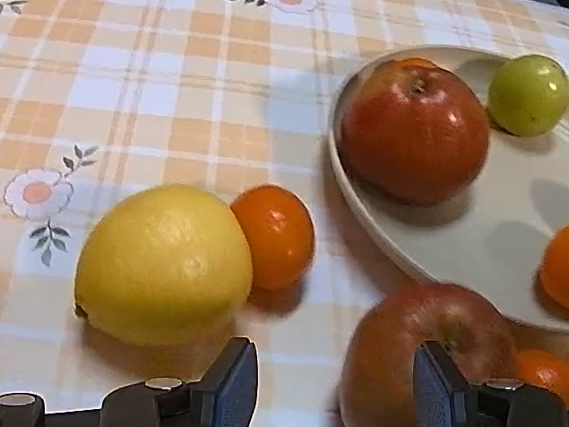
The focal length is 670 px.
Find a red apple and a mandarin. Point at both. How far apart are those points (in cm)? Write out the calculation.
Red apple: at (412, 132), depth ≈ 28.6 cm
Mandarin: at (274, 236), depth ≈ 25.5 cm
Gap in the image plane ≈ 7.1 cm
Depth gap = 28.6 - 25.5 = 3.1 cm
Distance = √(gap in the image plane² + depth gap²) = √(7.1² + 3.1²) = 7.7 cm
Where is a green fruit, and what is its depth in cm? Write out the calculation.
Position in the image: (529, 95)
Opposite edges: (515, 136), (542, 55)
Size in pixels = √((542 - 515)² + (136 - 55)²) = 85 px
True size ≈ 4.8 cm
Distance = focal length · true size / size in pixels = 670 · 4.8 / 85 = 37.8 cm
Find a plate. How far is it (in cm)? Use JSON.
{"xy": [487, 243], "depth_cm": 31.5}
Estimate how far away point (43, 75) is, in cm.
33.0
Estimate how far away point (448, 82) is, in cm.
29.7
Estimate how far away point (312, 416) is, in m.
0.237
